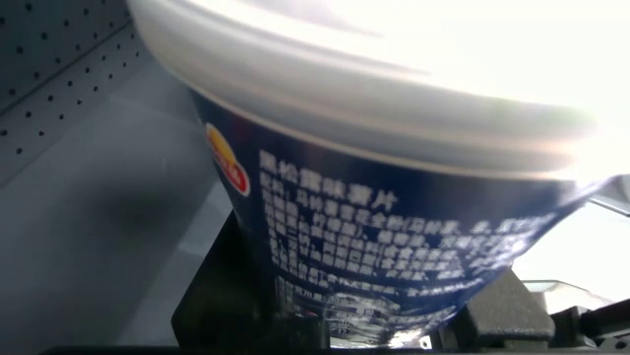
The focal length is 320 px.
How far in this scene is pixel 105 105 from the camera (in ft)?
1.136

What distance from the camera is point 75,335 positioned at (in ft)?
0.769

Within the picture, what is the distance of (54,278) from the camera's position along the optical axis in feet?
0.820

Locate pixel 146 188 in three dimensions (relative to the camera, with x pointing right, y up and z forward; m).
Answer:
(-0.162, -0.008, 0.311)

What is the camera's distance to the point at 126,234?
0.284m

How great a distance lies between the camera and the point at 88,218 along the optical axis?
0.921 ft

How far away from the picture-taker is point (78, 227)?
0.900 ft

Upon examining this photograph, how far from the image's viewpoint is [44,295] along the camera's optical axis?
243 mm

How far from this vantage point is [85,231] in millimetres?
275

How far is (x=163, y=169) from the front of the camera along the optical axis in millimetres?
322
